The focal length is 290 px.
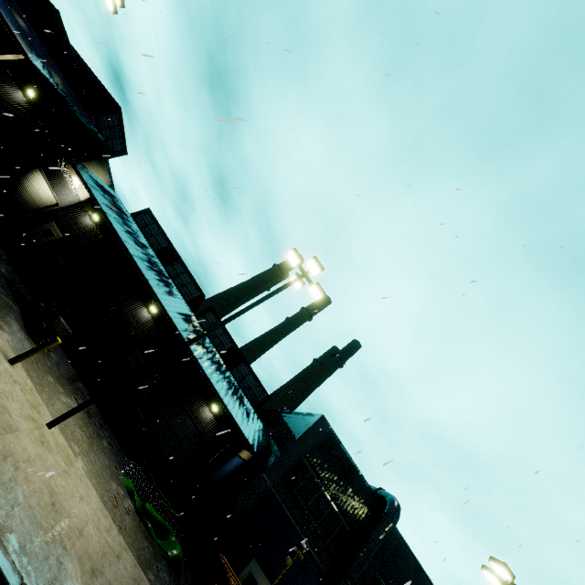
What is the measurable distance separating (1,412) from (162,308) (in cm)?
1282

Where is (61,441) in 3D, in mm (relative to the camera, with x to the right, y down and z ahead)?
(-6528, 4201, 8273)

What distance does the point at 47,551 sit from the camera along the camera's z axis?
16.4 ft

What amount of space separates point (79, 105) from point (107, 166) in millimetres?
4079

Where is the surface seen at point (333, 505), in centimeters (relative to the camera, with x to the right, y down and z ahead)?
(249, 1304, 1788)

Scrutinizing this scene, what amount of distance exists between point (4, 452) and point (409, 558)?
23.0 m

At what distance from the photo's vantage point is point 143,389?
73.0ft

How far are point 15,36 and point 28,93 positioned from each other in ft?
22.7

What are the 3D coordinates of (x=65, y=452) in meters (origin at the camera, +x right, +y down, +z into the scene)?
(-6.24, 4.41, 8.04)

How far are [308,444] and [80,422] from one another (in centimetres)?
1226

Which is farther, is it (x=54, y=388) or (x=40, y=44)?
(x=40, y=44)

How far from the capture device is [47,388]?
10297mm

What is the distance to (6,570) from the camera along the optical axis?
12.9ft

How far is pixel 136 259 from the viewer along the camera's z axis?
19609mm

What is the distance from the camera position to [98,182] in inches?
886

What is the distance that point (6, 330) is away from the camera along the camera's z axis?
32.0 feet

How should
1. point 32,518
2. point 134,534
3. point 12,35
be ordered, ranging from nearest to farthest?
point 32,518 < point 134,534 < point 12,35

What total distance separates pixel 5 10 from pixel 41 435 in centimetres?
2269

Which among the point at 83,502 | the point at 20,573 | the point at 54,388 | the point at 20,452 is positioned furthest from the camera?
the point at 54,388

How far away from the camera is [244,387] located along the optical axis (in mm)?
28156

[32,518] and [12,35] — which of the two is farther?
[12,35]

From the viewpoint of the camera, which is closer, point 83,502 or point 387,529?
point 83,502

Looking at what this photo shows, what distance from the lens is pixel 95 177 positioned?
22562mm
